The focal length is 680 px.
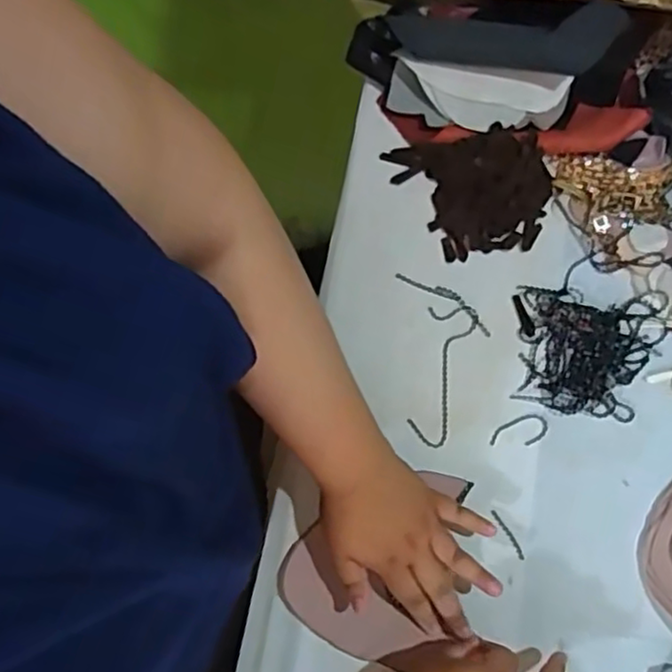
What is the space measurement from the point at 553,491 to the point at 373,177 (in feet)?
1.193

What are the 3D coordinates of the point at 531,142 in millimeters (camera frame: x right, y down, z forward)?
(200, -195, 686)

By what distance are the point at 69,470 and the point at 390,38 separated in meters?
0.581

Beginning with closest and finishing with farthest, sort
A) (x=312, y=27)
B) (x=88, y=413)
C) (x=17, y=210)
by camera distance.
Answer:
(x=17, y=210) → (x=88, y=413) → (x=312, y=27)

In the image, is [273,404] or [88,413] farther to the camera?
[273,404]

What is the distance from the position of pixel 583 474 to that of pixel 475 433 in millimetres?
107

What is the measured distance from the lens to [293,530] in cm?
60.7

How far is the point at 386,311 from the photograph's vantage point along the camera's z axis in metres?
0.658

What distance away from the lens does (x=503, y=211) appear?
668 mm

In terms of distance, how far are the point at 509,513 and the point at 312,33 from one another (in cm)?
60.9

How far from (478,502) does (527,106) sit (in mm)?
407

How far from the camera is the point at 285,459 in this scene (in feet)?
1.992

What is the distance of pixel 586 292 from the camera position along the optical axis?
0.657m

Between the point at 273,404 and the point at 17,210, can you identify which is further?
the point at 273,404

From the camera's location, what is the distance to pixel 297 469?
1.995 feet

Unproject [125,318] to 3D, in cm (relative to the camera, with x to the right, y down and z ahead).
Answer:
(-8.5, -0.6, 28.4)

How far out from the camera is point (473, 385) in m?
0.629

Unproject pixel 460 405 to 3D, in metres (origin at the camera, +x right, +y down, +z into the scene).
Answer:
(0.118, 0.066, 0.625)

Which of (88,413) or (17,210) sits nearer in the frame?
(17,210)

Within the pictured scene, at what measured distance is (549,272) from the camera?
666 mm

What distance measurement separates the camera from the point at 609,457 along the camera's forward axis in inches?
23.80

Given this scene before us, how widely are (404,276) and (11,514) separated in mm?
481

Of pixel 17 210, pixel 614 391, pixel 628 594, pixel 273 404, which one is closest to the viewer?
pixel 17 210
